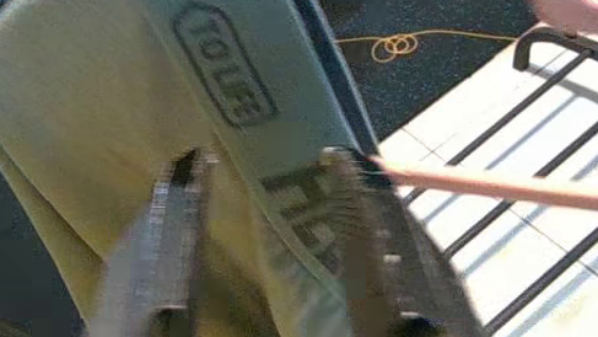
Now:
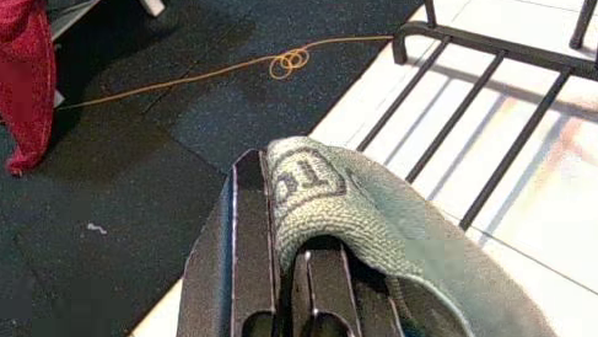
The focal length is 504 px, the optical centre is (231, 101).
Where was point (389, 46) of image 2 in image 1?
[511, 48]
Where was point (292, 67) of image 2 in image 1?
[397, 52]
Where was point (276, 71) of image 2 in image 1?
[379, 54]
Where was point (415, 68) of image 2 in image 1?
[538, 78]
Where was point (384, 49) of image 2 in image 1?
[504, 51]
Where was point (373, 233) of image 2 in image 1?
moved
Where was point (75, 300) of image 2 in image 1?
hidden
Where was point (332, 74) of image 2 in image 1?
[440, 67]
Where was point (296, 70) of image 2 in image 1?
[401, 56]
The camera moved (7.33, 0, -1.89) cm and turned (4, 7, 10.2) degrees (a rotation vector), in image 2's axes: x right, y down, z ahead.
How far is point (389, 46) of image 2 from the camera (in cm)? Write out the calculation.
Match in image 1: (511, 48)
Lens distortion: small
Without the rotation = (511, 48) rotated by (-4, -7, -10.2) degrees = (424, 45)
Shift in x = 424 - 389 = 35 px
Pixels from centre = 424 - 231 = 193 px
Depth = (focal length * move right - pixels from centre * move ahead) / shift = (504 * 7.33 - 193 * (-1.89)) / 35 = (3694.32 - (-364.77)) / 35 = 4059.09 / 35 = 116.0 cm
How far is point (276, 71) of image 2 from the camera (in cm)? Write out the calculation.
Match in image 1: (379, 54)
Lens distortion: small
Without the rotation = (379, 54) rotated by (-4, -7, -10.2) degrees = (307, 71)
Shift in x = 307 - 276 = 31 px
Pixels from centre = 307 - 231 = 76 px
Depth = (focal length * move right - pixels from centre * move ahead) / shift = (504 * 7.33 - 76 * (-1.89)) / 31 = (3694.32 - (-143.64)) / 31 = 3837.96 / 31 = 123.8 cm
